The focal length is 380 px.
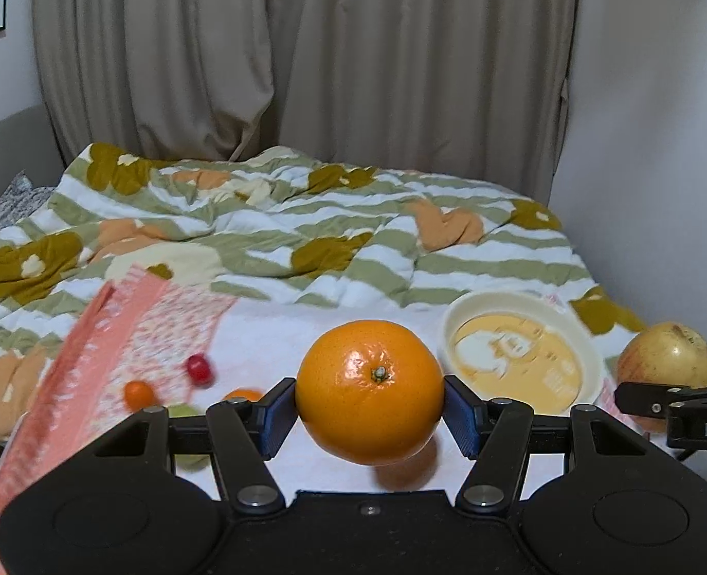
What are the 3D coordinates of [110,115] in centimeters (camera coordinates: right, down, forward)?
(-100.1, -70.6, 123.1)

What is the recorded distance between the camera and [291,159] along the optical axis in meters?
1.297

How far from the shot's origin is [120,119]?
123.6 cm

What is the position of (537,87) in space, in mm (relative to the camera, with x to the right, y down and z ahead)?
(700, -785, 1221)

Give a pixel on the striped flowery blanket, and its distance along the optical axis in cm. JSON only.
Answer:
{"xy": [319, 227], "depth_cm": 99.3}

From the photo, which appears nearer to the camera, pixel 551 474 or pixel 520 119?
pixel 551 474

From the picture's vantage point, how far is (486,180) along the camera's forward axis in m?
1.522

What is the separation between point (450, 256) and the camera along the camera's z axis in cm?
93.7

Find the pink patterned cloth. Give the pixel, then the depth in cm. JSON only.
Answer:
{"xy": [129, 329], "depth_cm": 42.3}

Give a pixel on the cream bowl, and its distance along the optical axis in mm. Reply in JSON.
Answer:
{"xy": [525, 359], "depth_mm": 409}

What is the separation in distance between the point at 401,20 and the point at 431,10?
11.6 cm

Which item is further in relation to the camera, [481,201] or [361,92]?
[361,92]

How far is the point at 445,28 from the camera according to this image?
1127mm

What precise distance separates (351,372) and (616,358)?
637 mm

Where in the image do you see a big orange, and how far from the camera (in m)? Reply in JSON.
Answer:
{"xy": [369, 391], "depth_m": 0.123}

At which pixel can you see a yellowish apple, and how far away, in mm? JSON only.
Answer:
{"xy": [668, 357], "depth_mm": 156}

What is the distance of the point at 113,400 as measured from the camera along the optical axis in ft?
1.111

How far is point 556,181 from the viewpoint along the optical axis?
1301 millimetres

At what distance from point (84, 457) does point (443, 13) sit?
149.2 centimetres

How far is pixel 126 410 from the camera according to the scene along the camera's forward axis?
33.2 cm

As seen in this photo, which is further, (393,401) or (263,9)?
(263,9)

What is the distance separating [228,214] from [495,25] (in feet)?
3.801
